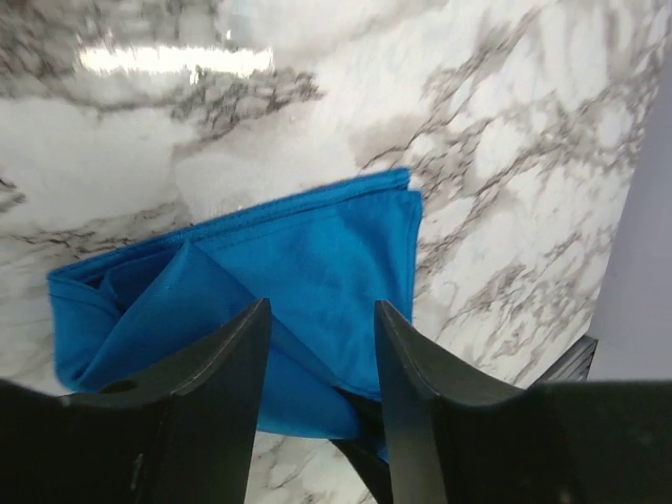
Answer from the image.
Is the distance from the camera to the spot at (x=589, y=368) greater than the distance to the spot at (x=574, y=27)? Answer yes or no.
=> yes
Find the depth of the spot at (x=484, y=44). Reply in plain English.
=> Somewhere near 0.255 m.
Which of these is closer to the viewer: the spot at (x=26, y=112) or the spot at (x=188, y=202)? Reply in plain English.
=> The spot at (x=26, y=112) sits closer.
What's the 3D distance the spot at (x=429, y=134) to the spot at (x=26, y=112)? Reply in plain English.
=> My estimate is 0.196 m.
